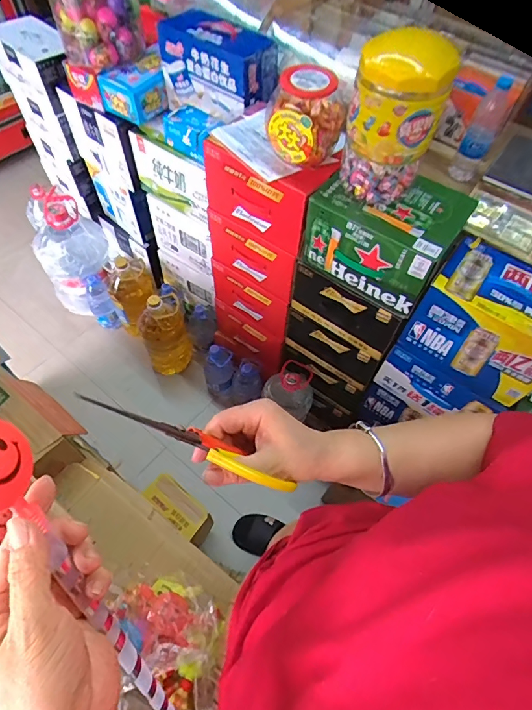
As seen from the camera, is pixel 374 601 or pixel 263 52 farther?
pixel 263 52

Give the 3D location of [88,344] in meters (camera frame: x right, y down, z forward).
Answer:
(-0.715, -0.043, 1.657)

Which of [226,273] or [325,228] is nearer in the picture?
[325,228]

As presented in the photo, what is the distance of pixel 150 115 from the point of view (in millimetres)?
1141

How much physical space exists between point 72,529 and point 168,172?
1118mm

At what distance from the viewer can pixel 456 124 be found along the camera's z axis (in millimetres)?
1128

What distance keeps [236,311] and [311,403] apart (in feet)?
1.34

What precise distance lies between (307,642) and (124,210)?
57.77 inches

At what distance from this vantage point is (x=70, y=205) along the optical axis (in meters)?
1.55

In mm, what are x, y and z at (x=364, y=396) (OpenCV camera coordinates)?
(286, 119, 1191)

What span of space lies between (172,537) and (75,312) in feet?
4.33

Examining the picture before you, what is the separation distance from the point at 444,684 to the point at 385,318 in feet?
2.51

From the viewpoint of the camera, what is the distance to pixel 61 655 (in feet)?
0.72

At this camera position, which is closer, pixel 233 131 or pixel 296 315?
pixel 233 131

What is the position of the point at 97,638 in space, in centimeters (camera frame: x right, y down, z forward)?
(-10.7, 18.1, 26.2)

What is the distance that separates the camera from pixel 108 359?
1659mm

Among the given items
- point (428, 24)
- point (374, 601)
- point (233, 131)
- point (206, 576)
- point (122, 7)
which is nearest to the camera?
point (374, 601)

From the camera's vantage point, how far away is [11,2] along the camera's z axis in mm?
2037

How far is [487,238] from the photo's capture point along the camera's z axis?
0.86 metres

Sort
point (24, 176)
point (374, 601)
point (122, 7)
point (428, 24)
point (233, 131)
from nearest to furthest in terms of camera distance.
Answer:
point (374, 601) < point (233, 131) < point (122, 7) < point (428, 24) < point (24, 176)

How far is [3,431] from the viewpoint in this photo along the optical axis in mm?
250

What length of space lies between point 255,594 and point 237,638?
0.133 ft

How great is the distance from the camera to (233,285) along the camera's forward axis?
121.5 cm
